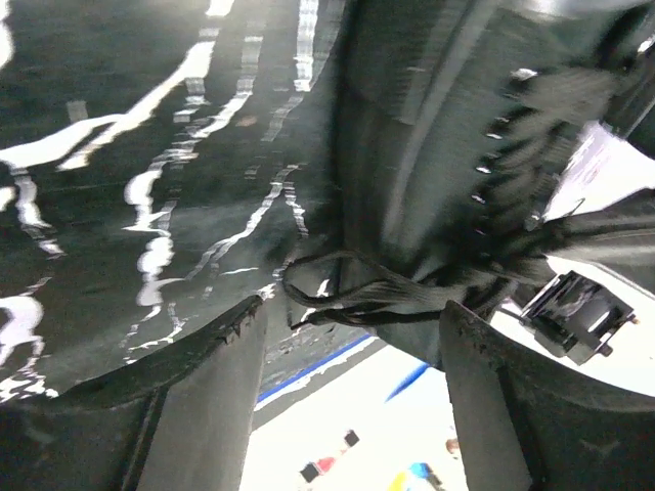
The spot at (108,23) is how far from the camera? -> 76 millimeters.
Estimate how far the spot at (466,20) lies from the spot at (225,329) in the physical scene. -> 89 millimeters.
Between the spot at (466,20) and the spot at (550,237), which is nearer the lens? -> The spot at (466,20).
